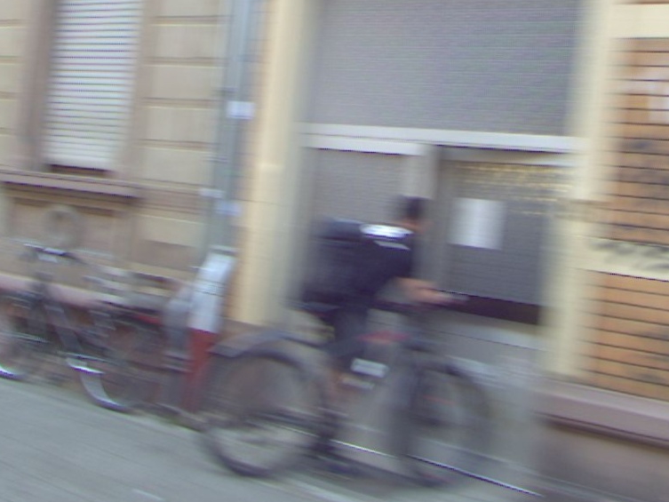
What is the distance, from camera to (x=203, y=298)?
6.07 m

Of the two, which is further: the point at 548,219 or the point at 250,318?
the point at 250,318

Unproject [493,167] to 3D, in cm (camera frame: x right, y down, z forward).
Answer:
(101, -51, 563)

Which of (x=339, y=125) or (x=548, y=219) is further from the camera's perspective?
(x=339, y=125)

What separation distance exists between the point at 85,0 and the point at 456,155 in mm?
3529

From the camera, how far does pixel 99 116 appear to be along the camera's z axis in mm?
7120

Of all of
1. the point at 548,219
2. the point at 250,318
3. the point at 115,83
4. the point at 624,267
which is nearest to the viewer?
the point at 624,267

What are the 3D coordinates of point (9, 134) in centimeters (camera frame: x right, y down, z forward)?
(-276, -95, 736)

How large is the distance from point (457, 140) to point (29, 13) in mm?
3897

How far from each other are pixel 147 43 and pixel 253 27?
1.04 meters

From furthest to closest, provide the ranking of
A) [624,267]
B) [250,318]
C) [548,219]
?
[250,318] > [548,219] > [624,267]

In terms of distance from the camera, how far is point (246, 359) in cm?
495

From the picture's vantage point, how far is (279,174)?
6091 millimetres

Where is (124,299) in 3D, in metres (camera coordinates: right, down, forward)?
(-1.42, 0.32, 5.88)

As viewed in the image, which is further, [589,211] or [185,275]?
[185,275]

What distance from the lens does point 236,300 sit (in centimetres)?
611

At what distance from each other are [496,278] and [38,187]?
378 cm

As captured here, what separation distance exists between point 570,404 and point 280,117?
267 cm

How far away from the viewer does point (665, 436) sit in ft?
15.2

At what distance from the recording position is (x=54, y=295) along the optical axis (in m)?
6.85

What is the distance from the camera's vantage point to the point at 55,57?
24.1 feet

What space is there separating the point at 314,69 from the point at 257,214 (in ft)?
3.76

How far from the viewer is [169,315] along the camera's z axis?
20.3 feet
